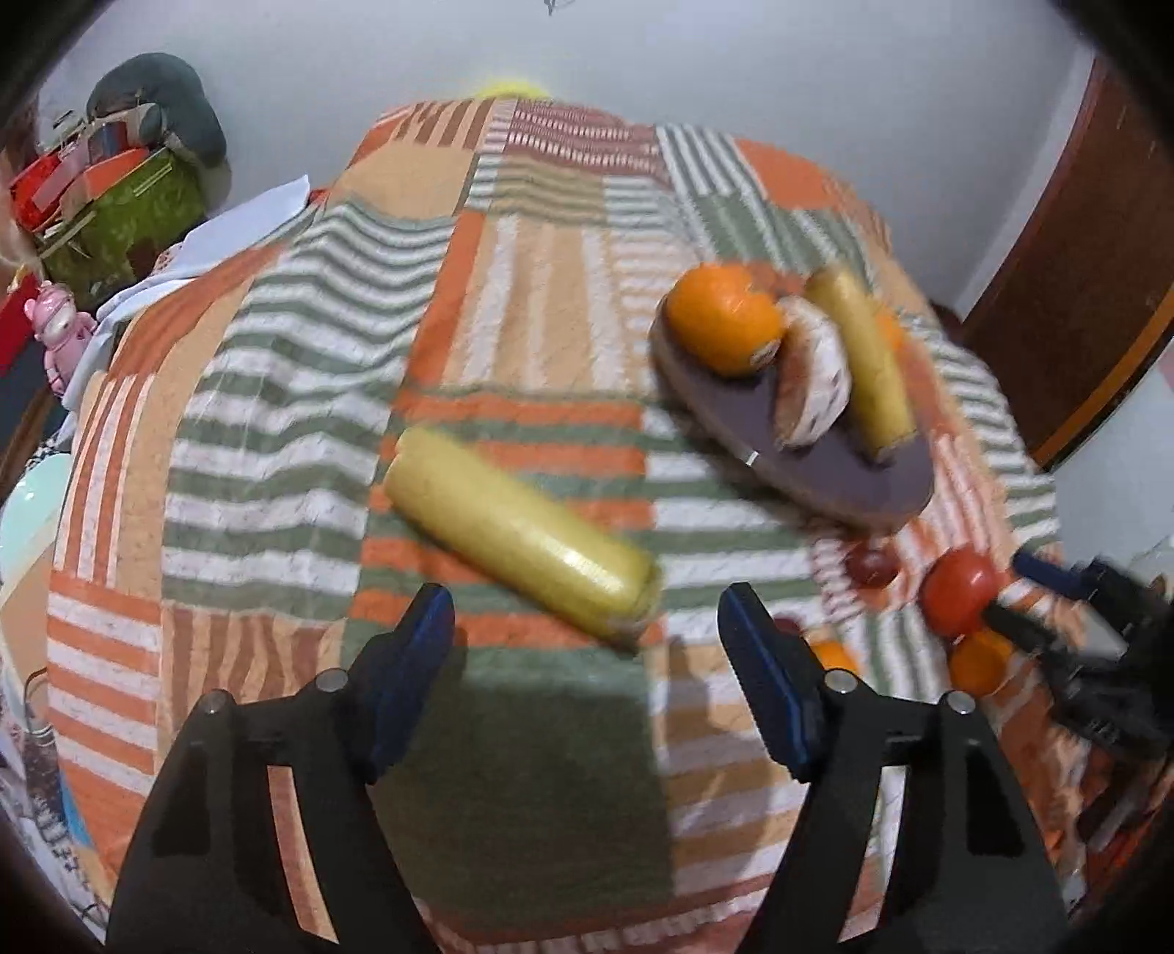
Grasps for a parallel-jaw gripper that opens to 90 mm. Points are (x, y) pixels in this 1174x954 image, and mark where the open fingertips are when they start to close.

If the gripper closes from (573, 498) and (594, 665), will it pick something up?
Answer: Yes

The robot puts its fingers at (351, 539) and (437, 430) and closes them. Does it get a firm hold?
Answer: No

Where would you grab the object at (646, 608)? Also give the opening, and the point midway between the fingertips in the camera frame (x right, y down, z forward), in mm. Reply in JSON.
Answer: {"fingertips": [[475, 599], [552, 489]], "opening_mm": 54, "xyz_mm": [-27, 25, 163]}

